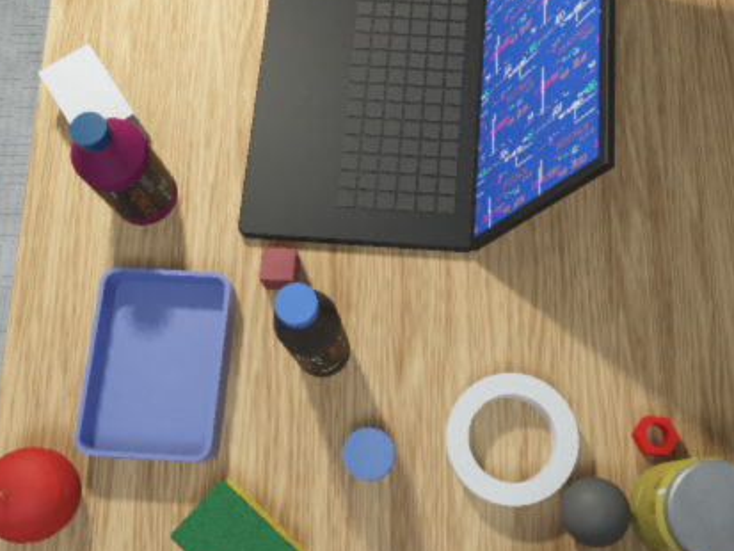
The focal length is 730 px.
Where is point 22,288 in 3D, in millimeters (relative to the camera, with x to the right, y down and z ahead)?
(-326, 13, 707)

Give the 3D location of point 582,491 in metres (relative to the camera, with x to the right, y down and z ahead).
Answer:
(0.174, 0.174, 0.576)

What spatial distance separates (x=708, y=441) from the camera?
2.054ft

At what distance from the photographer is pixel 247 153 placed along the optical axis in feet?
2.378

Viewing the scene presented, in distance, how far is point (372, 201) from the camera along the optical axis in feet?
2.294

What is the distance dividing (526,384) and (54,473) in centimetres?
39.9

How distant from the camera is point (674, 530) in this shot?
51.7cm

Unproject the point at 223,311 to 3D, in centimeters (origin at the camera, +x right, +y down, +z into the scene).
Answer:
(-12.8, 3.3, 65.8)

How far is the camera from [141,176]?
647 millimetres

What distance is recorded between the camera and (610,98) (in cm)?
51.1

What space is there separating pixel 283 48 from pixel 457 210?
246mm

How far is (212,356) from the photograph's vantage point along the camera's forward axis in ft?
2.208

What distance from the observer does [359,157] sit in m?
0.715

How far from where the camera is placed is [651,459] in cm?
62.5
